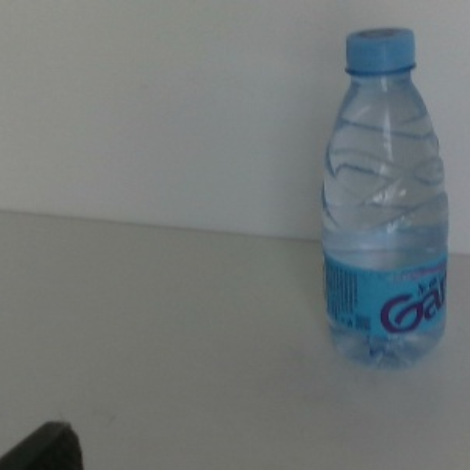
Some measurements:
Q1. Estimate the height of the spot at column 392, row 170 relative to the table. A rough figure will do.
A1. About 11 centimeters.

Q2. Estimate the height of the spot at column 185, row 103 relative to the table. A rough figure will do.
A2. About 11 centimeters.

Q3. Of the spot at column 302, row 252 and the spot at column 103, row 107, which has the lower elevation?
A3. The spot at column 302, row 252.

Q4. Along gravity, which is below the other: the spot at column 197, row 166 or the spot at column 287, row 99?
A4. The spot at column 197, row 166.

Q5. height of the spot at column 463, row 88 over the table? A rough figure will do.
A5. About 12 centimeters.

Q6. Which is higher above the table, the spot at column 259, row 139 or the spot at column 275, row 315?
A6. The spot at column 259, row 139.

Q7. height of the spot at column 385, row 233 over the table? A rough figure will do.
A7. About 8 centimeters.

